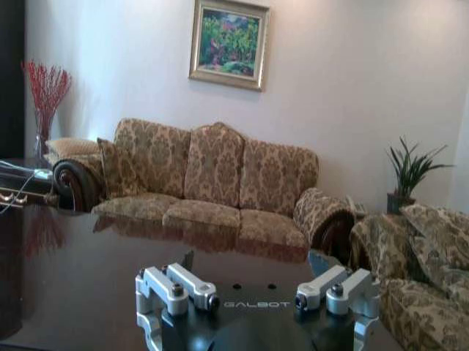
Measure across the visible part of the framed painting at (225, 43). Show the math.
Real size ≈ 78.4 cm
Edges: (192, 40), (265, 47)
Size in the image = √((265 − 192)² + (47 − 40)²) = 73 px
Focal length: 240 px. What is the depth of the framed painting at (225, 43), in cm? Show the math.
Depth = focal length × real size ÷ size in the image = 240 × 78.4 ÷ 73 = 257.8 cm
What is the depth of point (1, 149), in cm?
242.3
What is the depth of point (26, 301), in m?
0.668
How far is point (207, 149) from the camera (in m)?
2.362
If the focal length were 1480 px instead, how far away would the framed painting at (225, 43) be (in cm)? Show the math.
Depth = focal length × real size ÷ size in the image = 1480 × 78.4 ÷ 73 = 1589.5 cm
